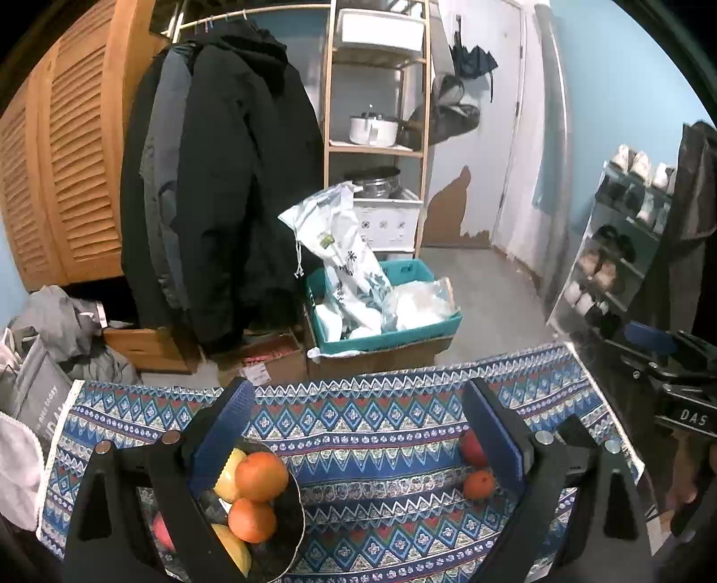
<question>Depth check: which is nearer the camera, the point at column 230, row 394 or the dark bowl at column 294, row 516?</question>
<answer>point at column 230, row 394</answer>
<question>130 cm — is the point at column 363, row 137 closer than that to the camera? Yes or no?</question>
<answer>yes</answer>
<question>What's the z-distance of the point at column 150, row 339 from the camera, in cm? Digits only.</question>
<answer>70.6</answer>
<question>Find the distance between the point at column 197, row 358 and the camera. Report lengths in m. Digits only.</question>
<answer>0.863</answer>
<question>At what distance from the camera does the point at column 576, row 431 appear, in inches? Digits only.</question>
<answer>13.8</answer>
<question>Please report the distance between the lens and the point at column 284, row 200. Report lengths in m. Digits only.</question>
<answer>0.556</answer>
